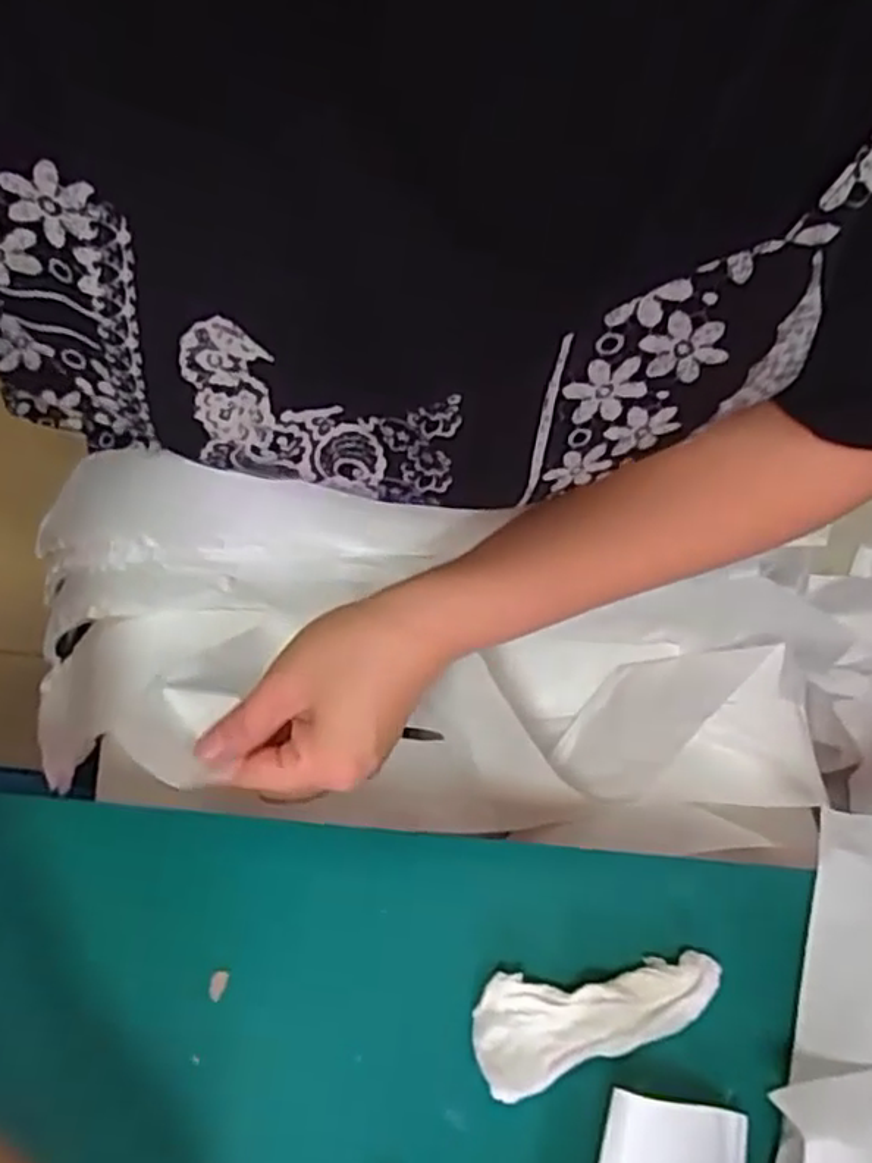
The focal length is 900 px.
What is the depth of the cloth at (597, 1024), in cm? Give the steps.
Edges: (476, 1063), (715, 959)
Physical span: about 9.9 cm
Span in pixels = sqrt((715 - 476)^2 + (1063 - 959)^2) = 261 px
Distance from the camera = focal length * physical span / span in pixels = 900 * 9.9 / 261 = 34.1 cm
